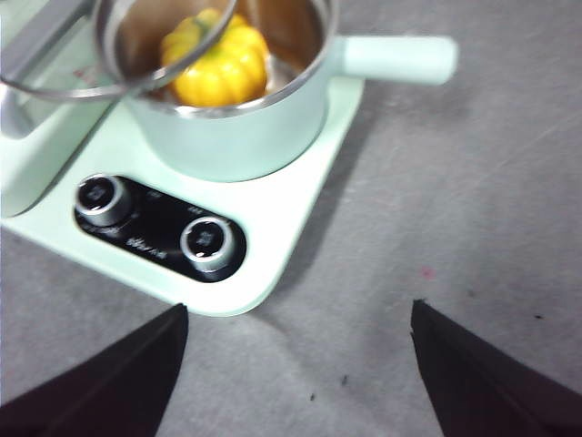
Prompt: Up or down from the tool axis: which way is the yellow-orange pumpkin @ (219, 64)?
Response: Up.

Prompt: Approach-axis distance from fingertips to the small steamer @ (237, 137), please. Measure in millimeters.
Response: 157 mm.

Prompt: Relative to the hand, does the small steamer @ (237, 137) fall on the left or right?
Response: Left.

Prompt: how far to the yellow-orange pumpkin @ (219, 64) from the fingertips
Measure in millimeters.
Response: 232 mm.

